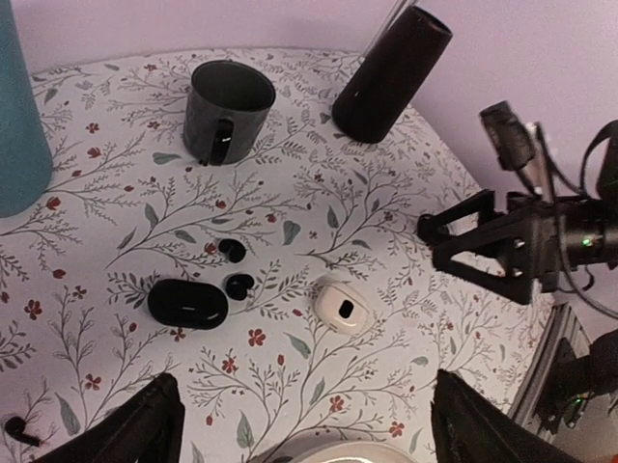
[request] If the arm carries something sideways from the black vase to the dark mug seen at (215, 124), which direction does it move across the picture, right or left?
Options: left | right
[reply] left
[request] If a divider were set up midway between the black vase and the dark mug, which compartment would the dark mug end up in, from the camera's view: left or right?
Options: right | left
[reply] left
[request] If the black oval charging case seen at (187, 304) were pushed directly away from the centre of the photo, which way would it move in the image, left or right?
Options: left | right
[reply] left
